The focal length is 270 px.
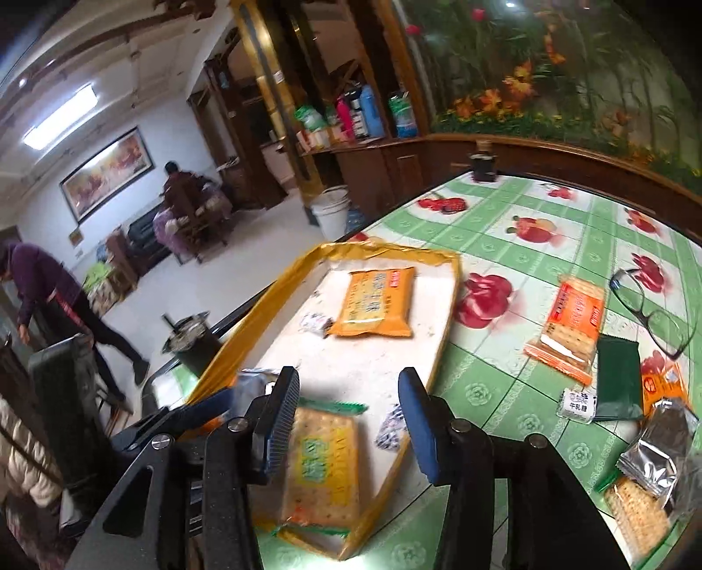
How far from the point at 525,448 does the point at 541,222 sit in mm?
414

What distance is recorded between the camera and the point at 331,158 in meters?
1.923

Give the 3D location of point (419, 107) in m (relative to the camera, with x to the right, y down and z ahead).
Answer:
(0.388, -1.037, 1.118)

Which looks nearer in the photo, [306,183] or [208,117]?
[306,183]

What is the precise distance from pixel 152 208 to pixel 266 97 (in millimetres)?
3062

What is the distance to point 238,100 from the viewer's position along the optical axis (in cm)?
271.2

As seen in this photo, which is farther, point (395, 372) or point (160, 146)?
point (160, 146)

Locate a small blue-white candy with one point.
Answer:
(391,432)

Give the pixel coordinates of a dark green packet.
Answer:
(617,377)

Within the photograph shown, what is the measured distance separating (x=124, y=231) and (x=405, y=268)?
487.3 cm

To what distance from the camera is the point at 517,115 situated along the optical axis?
811 millimetres

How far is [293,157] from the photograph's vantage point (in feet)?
6.784

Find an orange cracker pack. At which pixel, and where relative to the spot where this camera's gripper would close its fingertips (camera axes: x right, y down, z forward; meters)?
(571, 329), offset (0.195, -0.013, 0.045)

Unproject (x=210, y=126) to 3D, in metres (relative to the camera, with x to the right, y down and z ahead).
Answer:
(-2.335, -3.022, 3.449)

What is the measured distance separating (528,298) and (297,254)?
2.077 meters

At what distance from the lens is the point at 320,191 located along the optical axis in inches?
83.21

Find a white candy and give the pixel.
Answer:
[577, 404]

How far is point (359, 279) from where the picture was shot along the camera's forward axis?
31.4 centimetres

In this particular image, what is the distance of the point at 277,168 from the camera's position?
365.3 centimetres

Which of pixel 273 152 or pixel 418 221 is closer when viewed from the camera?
pixel 418 221

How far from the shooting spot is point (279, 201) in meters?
3.657
